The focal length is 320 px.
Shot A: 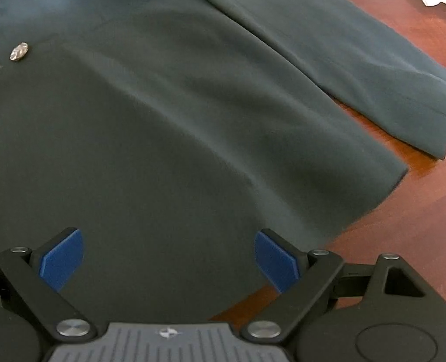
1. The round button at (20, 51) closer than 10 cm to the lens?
No.
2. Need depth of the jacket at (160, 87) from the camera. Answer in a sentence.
Relative to the camera, the jacket at (160, 87) sits at a depth of 23.0 cm.
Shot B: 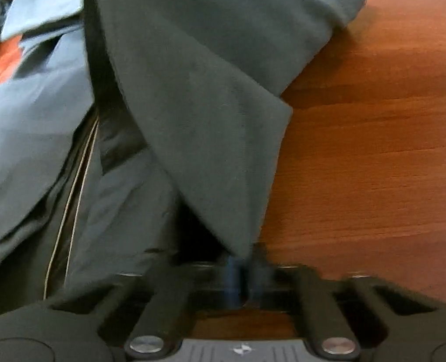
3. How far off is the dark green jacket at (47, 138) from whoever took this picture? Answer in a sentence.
The dark green jacket at (47, 138) has a depth from the camera of 28.1 cm.
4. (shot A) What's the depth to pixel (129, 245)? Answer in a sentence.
Measured from the camera, pixel (129, 245) is 18.4 cm away.
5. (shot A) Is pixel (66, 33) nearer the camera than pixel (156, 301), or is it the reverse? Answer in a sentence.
Of pixel (66, 33) and pixel (156, 301), the camera is closer to pixel (156, 301).
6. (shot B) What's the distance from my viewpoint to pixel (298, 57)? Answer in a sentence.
Pixel (298, 57) is at a depth of 21.7 cm.
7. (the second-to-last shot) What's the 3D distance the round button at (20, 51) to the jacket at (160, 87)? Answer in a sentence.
A string stretched from the round button at (20, 51) to the jacket at (160, 87) would measure 15.1 cm.
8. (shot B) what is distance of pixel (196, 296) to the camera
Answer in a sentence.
Looking through the camera, pixel (196, 296) is about 8.4 cm away.
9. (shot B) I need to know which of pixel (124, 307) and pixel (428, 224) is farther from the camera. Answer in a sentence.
Of pixel (124, 307) and pixel (428, 224), the camera is farther from pixel (428, 224).
